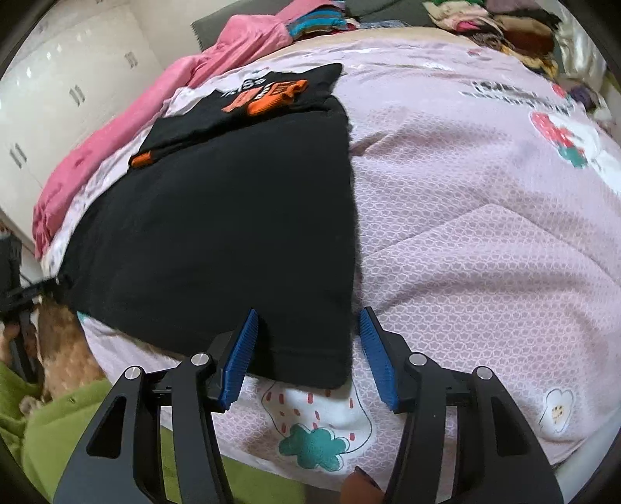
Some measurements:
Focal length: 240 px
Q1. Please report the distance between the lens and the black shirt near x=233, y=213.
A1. 15.3 centimetres or so.

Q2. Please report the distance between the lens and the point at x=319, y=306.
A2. 11.1 centimetres or so.

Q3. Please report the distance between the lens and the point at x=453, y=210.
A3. 11.2 centimetres or so.

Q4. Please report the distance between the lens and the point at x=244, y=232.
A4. 14.3 centimetres or so.

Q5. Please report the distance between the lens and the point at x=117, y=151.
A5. 52.3 centimetres or so.

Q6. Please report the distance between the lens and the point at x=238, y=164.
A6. 18.4 centimetres or so.

